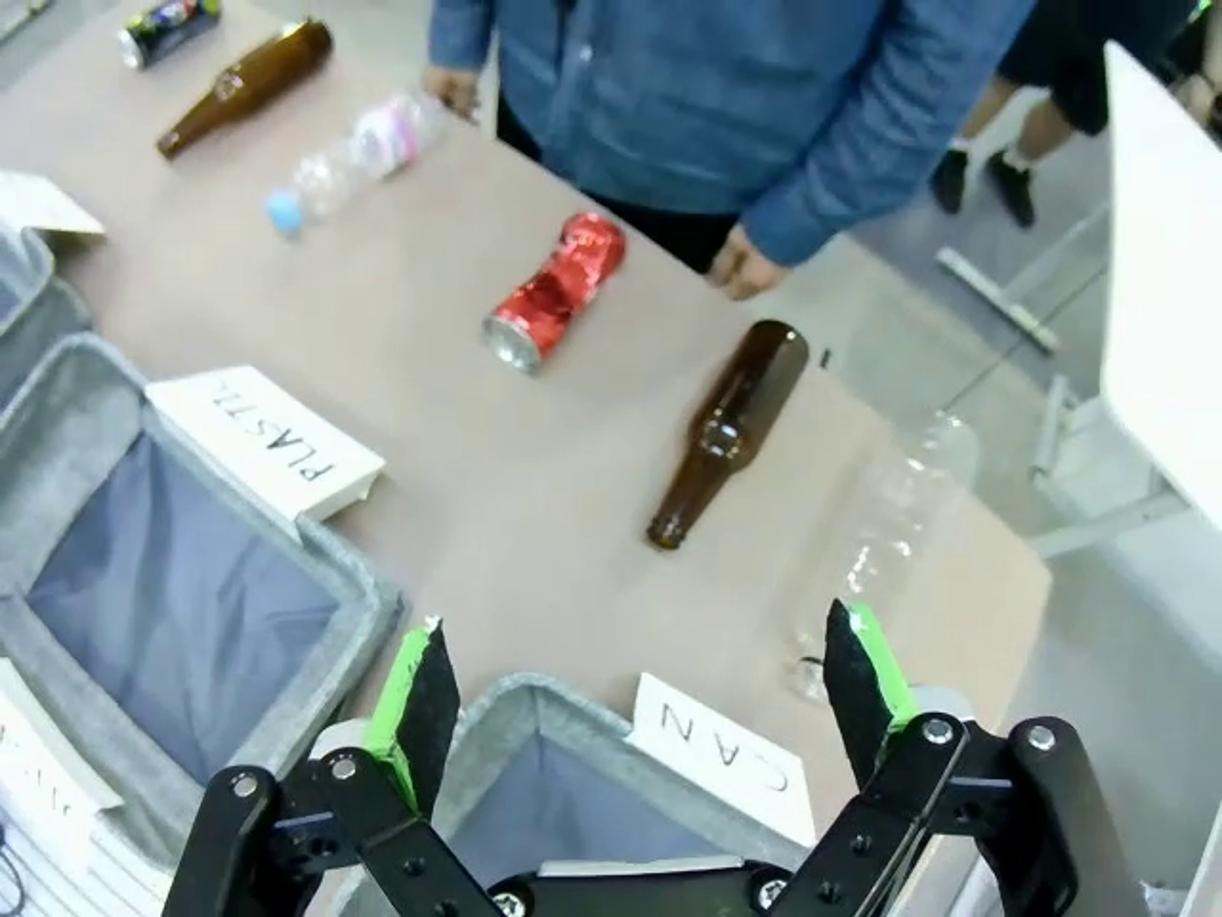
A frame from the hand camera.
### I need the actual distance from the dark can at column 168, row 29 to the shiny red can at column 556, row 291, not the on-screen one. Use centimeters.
Approximately 52.8 centimeters

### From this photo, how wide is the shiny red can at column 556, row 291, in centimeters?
Approximately 4.3 centimeters

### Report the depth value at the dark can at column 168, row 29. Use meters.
Approximately 0.506 meters

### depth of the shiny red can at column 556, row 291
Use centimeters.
Approximately 48.4 centimeters

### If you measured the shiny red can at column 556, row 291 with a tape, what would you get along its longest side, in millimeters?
Approximately 132 millimeters

